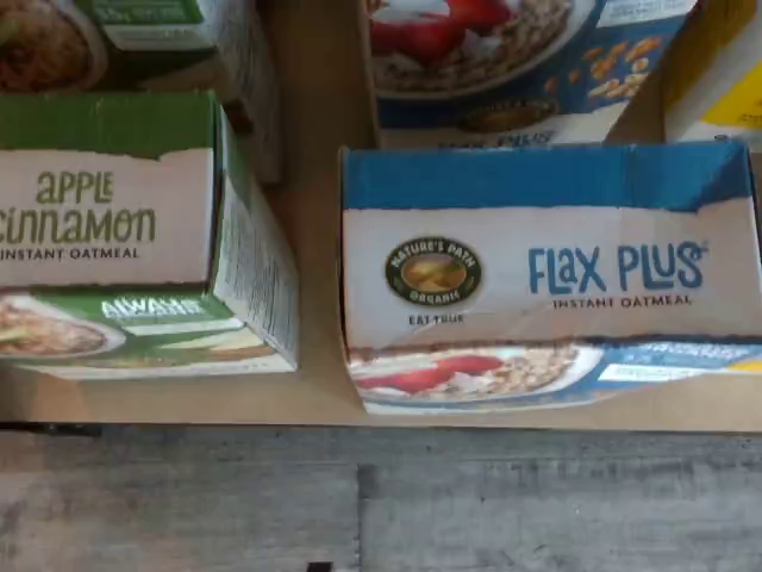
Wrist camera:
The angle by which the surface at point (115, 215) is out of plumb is 87°.
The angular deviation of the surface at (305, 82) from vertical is 90°.
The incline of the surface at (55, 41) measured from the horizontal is 80°.
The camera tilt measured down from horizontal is 81°.
